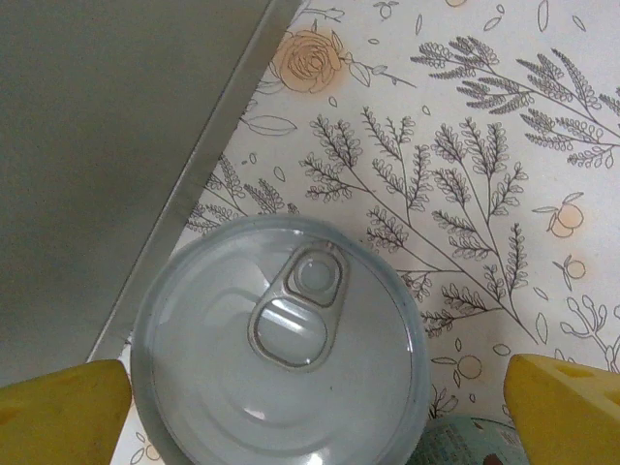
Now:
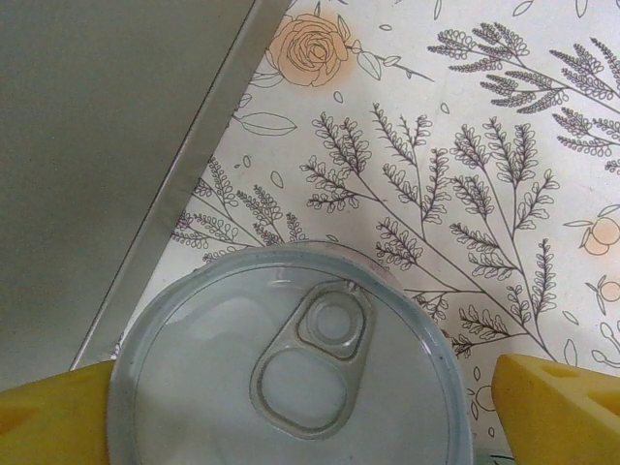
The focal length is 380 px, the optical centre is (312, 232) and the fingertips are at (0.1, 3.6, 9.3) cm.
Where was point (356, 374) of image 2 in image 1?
[334, 316]
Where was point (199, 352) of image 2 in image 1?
[205, 304]
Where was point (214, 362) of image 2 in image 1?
[218, 311]
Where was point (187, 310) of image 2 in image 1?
[197, 270]
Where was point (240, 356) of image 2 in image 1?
[240, 305]
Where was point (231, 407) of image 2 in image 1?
[232, 347]
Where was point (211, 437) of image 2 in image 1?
[216, 373]
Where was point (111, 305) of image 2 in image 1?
[132, 287]
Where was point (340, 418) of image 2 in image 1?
[322, 354]
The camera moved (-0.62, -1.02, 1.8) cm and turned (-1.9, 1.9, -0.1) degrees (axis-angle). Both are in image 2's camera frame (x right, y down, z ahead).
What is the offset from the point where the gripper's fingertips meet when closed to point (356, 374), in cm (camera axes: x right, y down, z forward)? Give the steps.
In image 1: (334, 316)
Lens distortion: small
Corrected for the turn = (334, 316) rotated by (1.9, -1.9, 0.1) degrees = (321, 303)
Shift in y = 303 - 374 = -71 px
Pixels from centre = 303 - 232 = 71 px
Depth = (focal length · move down - pixels from centre · move ahead) / shift = (380 · (-1.02) - 71 · 1.8) / (-71) = (-387.6 - 127.8) / (-71) = -515.4 / (-71) = 7.3 cm
Right of the camera = (x - centre x) · depth / focal length = (356 - 312) · 7.3 / 380 = 0.8 cm
Down from the camera = (y - centre y) · depth / focal length = (374 - 232) · 7.3 / 380 = 2.7 cm
Offset = (right, down, depth) - fingertips = (0.8, 2.7, 7.3) - (0.1, 3.6, 9.3) = (0.7, -0.9, -2.0) cm
Between the fingers? maybe
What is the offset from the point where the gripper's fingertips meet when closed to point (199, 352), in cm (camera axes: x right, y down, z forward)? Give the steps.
In image 1: (205, 304)
Lens distortion: small
Corrected for the turn = (205, 304) rotated by (1.9, -1.9, 0.1) degrees = (192, 291)
Shift in y = 291 - 352 = -61 px
Pixels from centre = 291 - 232 = 59 px
Depth = (focal length · move down - pixels from centre · move ahead) / shift = (380 · (-1.02) - 59 · 1.8) / (-61) = (-387.6 - 106.2) / (-61) = -493.8 / (-61) = 8.1 cm
Right of the camera = (x - centre x) · depth / focal length = (199 - 312) · 8.1 / 380 = -2.4 cm
Down from the camera = (y - centre y) · depth / focal length = (352 - 232) · 8.1 / 380 = 2.6 cm
Offset = (right, down, depth) - fingertips = (-2.4, 2.6, 8.1) - (0.1, 3.6, 9.3) = (-2.5, -1.0, -1.2) cm
Between the fingers? maybe
